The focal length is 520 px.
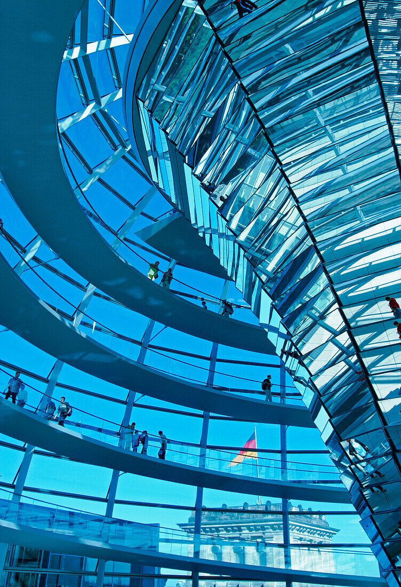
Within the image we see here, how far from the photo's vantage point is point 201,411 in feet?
86.8

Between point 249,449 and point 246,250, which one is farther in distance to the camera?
point 249,449

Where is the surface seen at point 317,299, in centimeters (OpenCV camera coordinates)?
(236, 11, 1041)

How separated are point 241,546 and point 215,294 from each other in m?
13.9

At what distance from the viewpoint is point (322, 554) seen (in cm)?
1889

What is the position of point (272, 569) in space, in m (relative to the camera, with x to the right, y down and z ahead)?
(2.56, 9.75, 18.25)

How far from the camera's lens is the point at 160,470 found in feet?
63.7

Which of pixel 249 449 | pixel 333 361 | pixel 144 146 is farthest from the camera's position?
pixel 249 449

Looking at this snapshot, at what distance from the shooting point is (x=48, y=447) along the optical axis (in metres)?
17.7

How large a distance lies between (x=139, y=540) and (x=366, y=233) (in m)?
12.8

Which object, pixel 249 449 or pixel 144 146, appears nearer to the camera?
pixel 144 146

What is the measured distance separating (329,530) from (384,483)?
15753 mm

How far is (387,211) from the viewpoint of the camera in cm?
913

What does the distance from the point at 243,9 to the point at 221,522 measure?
2194 centimetres

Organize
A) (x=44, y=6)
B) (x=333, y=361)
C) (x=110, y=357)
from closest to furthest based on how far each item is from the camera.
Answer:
(x=44, y=6), (x=333, y=361), (x=110, y=357)

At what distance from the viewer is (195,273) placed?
28.5 meters

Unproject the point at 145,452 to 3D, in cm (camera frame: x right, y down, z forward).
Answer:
(-211, 606, 1969)

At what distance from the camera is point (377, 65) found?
26.3ft

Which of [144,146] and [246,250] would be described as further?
[144,146]

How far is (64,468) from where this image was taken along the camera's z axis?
21656 mm

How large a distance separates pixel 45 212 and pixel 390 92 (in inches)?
381

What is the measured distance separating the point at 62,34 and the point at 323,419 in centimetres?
948

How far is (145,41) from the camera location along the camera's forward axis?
1002 cm
